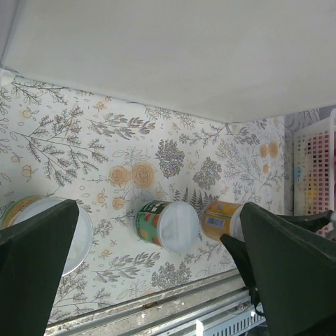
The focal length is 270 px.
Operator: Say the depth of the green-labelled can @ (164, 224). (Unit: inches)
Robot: 14 inches
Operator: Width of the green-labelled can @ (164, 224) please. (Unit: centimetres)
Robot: 6 centimetres
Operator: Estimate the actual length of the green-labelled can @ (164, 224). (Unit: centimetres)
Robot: 9 centimetres
